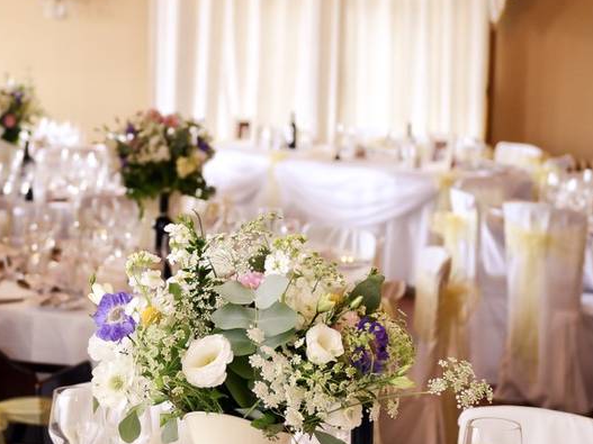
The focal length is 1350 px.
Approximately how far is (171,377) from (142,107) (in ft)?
31.7

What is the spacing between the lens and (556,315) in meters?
6.19

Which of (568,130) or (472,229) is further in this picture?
(568,130)

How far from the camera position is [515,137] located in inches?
437

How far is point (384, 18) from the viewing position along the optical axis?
11279mm

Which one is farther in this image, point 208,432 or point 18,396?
point 18,396

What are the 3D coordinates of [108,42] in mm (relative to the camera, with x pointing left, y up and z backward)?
(1552, 1486, -11169)

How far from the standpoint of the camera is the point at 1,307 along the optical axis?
422cm

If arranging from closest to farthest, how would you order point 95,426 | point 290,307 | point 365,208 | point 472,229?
point 290,307 → point 95,426 → point 472,229 → point 365,208

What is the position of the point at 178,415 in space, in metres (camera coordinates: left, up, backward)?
(0.15, -0.25, -1.71)

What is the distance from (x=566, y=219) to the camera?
239 inches

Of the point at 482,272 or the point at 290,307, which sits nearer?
the point at 290,307

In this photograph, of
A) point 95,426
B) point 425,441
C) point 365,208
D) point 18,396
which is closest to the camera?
point 95,426

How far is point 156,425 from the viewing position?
257 centimetres

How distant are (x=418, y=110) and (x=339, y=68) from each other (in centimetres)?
76

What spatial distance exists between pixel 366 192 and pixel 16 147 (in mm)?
2238

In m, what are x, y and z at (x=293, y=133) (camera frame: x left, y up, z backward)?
(0.02, 0.61, -9.30)

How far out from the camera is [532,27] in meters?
11.0

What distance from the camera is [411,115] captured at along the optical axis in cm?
1133

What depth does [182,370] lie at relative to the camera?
5.53 feet

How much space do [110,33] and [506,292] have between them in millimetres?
5317

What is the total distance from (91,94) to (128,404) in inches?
378

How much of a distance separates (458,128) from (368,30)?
1.12 metres
